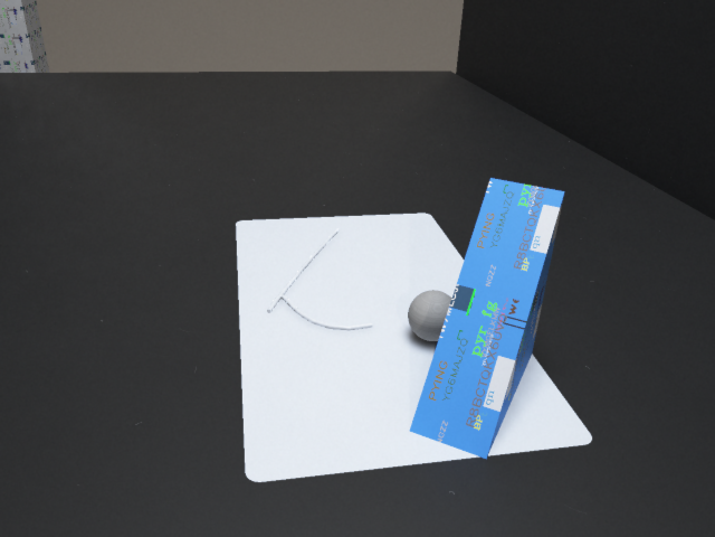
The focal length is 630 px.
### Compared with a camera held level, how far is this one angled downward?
28 deg.

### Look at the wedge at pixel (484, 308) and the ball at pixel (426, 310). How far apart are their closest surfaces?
6 mm.

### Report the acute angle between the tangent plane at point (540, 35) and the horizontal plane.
90 deg.

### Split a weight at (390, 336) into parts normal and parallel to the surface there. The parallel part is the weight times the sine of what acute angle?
0 deg.

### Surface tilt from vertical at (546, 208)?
43 deg.

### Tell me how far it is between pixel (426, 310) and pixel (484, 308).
73 mm.

